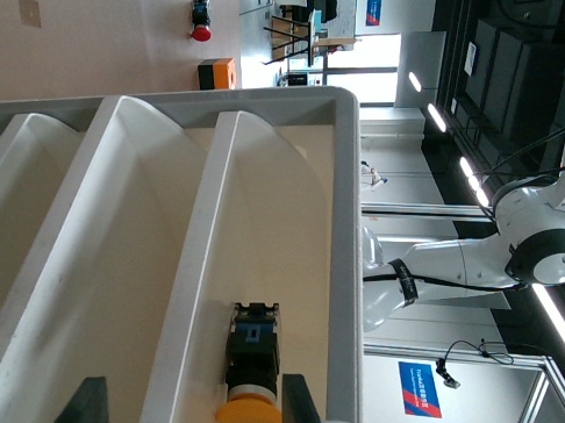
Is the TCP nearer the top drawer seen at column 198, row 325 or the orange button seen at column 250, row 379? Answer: The top drawer
